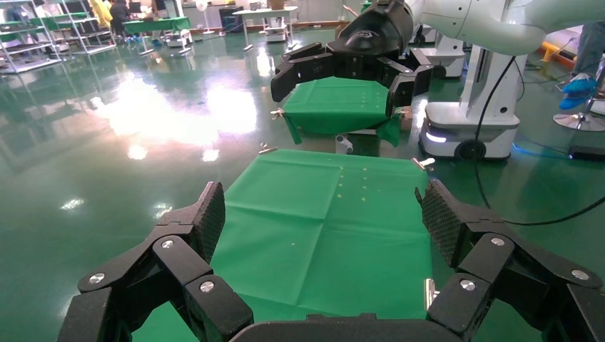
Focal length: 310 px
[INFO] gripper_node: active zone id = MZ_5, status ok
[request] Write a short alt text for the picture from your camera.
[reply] A robot's open gripper over a clipped green cloth, with another robotic arm ahead.
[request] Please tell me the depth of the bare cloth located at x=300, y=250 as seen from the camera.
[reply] 73 centimetres
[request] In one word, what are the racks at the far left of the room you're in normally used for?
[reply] Storage
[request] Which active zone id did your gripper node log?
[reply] Zone id MZ_5
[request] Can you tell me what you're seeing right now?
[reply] I'm looking past my open gripper at a green cloth held by metal clips, with another robot's arm and gripper beyond it, in a large room with a shiny green floor.
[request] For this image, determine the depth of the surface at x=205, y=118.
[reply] 281 centimetres
